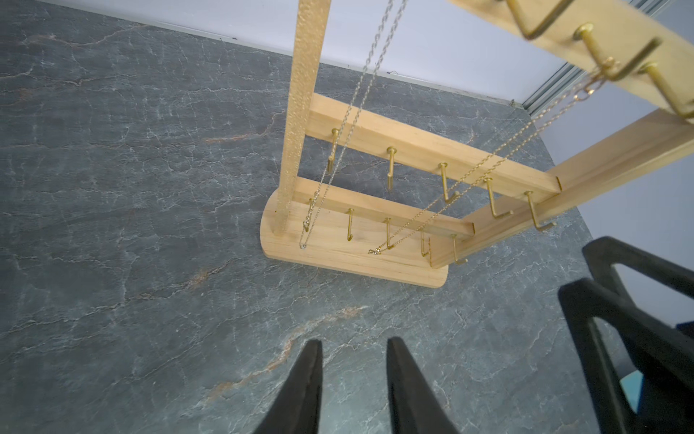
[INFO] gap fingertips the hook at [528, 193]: 0.18 m
